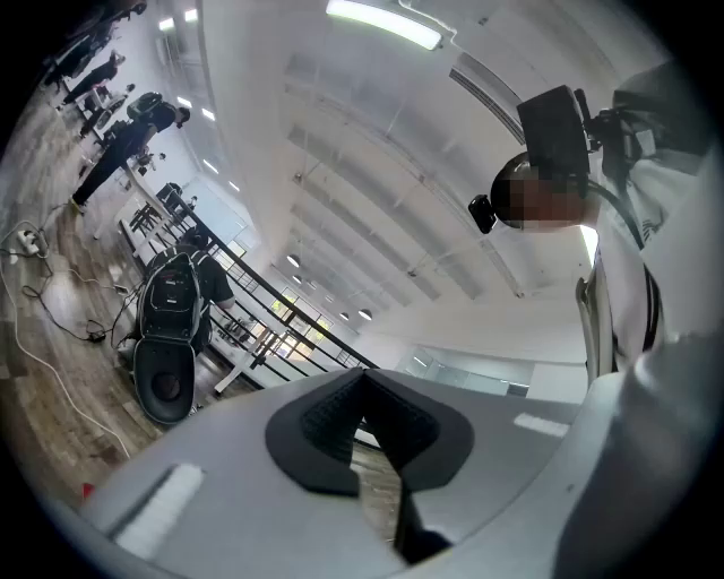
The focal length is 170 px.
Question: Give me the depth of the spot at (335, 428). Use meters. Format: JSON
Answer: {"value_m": 0.074}

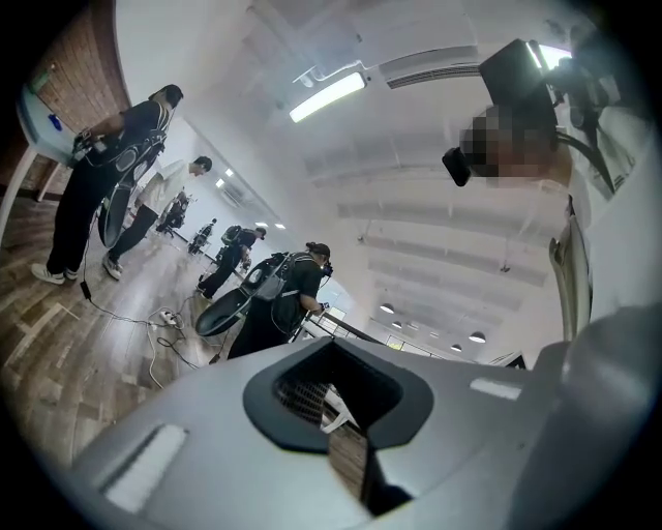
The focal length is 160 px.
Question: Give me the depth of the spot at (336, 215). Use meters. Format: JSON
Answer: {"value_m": 4.264}

